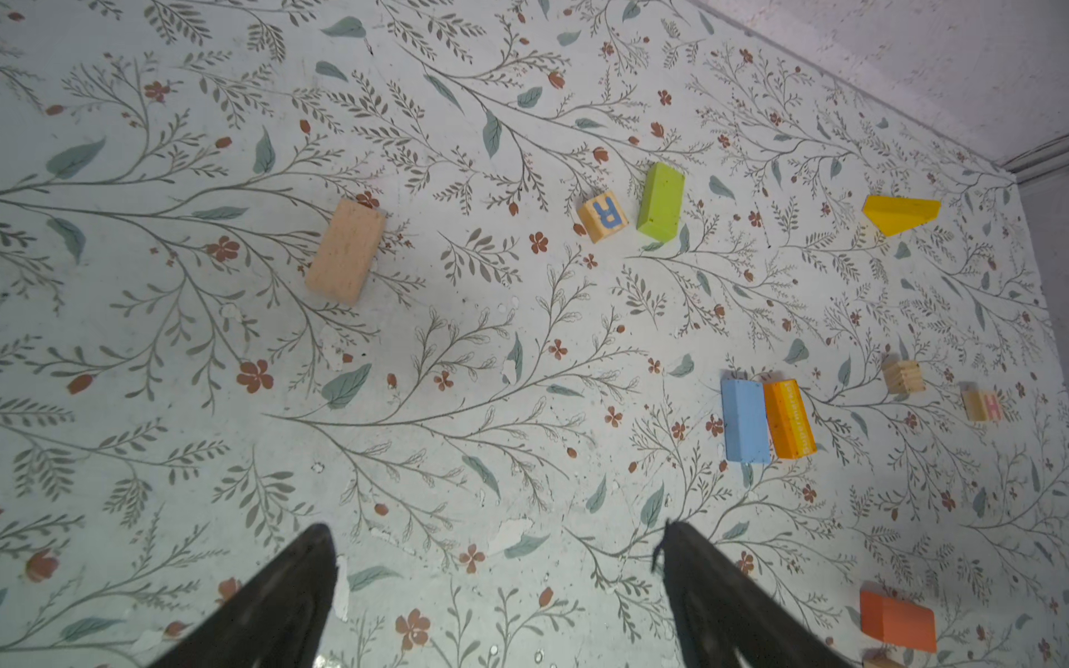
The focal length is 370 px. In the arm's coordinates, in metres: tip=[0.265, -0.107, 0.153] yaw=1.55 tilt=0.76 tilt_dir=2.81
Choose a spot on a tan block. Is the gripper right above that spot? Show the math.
Tan block: pixel (347, 246)
Going straight down, the gripper lands at: (431, 478)
Error right in the image ≈ -0.059 m
Error up in the image ≈ 0.133 m
Image right, in the arm's axes = (cos(yaw), sin(yaw)) = (cos(1.55), sin(1.55)) = (0.021, 1.000)
Image up, in the arm's axes = (-sin(yaw), cos(yaw)) = (-1.000, 0.021)
Move = error right × image right + error up × image up = -0.059 × (0.021, 1.000) + 0.133 × (-1.000, 0.021) = (-0.134, -0.056) m
New position = tip + move = (0.265, -0.107) + (-0.134, -0.056) = (0.131, -0.163) m
Length of the move = √((-0.134)² + (-0.056)²) = 0.145 m
Lined up (within 0.02 m)? 0.145 ≥ 0.02, so no
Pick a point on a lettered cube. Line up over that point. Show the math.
Lettered cube: pixel (603, 216)
Going straight down, the gripper lands at: (431, 478)
Error right in the image ≈ 0.126 m
Error up in the image ≈ 0.182 m
Image right, in the arm's axes = (cos(yaw), sin(yaw)) = (cos(1.55), sin(1.55)) = (0.021, 1.000)
Image up, in the arm's axes = (-sin(yaw), cos(yaw)) = (-1.000, 0.021)
Move = error right × image right + error up × image up = 0.126 × (0.021, 1.000) + 0.182 × (-1.000, 0.021) = (-0.179, 0.130) m
New position = tip + move = (0.265, -0.107) + (-0.179, 0.130) = (0.086, 0.023) m
Length of the move = √((-0.179)² + 0.130²) = 0.221 m
Lined up to begin with (within 0.02 m)? 0.221 ≥ 0.02, so no
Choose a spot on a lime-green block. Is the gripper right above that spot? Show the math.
Lime-green block: pixel (662, 198)
Going straight down, the gripper lands at: (431, 478)
Error right in the image ≈ 0.186 m
Error up in the image ≈ 0.207 m
Image right, in the arm's axes = (cos(yaw), sin(yaw)) = (cos(1.55), sin(1.55)) = (0.021, 1.000)
Image up, in the arm's axes = (-sin(yaw), cos(yaw)) = (-1.000, 0.021)
Move = error right × image right + error up × image up = 0.186 × (0.021, 1.000) + 0.207 × (-1.000, 0.021) = (-0.203, 0.190) m
New position = tip + move = (0.265, -0.107) + (-0.203, 0.190) = (0.062, 0.083) m
Length of the move = √((-0.203)² + 0.190²) = 0.278 m
Lined up (within 0.02 m)? 0.278 ≥ 0.02, so no
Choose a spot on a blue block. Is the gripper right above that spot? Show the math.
Blue block: pixel (740, 393)
Going straight down, the gripper lands at: (431, 478)
Error right in the image ≈ 0.241 m
Error up in the image ≈ 0.053 m
Image right, in the arm's axes = (cos(yaw), sin(yaw)) = (cos(1.55), sin(1.55)) = (0.021, 1.000)
Image up, in the arm's axes = (-sin(yaw), cos(yaw)) = (-1.000, 0.021)
Move = error right × image right + error up × image up = 0.241 × (0.021, 1.000) + 0.053 × (-1.000, 0.021) = (-0.048, 0.242) m
New position = tip + move = (0.265, -0.107) + (-0.048, 0.242) = (0.217, 0.135) m
Length of the move = √((-0.048)² + 0.242²) = 0.247 m
Lined up (within 0.02 m)? 0.247 ≥ 0.02, so no
